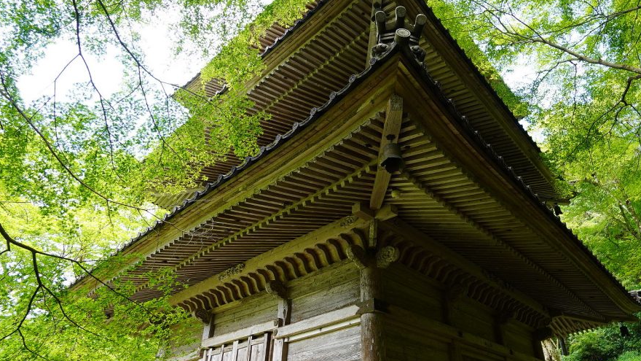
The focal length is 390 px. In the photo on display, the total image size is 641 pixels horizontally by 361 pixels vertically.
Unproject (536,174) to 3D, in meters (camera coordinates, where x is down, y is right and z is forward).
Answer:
(-0.15, 5.45, 9.05)

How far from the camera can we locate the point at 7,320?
21.4 feet

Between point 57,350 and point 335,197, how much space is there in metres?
4.98

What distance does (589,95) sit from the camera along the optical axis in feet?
31.9

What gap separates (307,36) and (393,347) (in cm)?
516

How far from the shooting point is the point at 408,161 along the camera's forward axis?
12.3 feet

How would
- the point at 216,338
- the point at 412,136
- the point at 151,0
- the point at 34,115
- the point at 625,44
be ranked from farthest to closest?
the point at 625,44
the point at 216,338
the point at 151,0
the point at 34,115
the point at 412,136

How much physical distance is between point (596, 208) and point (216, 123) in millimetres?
15855

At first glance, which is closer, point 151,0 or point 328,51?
point 151,0

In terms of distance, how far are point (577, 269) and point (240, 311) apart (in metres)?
5.67

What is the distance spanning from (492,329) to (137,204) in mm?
6100

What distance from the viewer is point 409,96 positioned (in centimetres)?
320

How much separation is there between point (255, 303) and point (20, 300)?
321 cm

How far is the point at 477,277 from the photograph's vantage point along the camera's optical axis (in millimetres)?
5895

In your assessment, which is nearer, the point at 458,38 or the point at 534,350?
the point at 534,350

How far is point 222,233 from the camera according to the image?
214 inches

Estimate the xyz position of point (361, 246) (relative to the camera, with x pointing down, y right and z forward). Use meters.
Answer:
(0.82, 0.54, 4.77)

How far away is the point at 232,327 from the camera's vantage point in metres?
6.83

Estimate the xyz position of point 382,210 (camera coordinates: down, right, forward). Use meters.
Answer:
(0.35, 0.76, 4.50)

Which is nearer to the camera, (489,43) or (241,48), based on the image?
(241,48)

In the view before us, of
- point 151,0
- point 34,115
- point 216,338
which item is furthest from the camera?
point 216,338

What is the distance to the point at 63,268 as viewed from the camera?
5659mm

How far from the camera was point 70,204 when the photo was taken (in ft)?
17.5
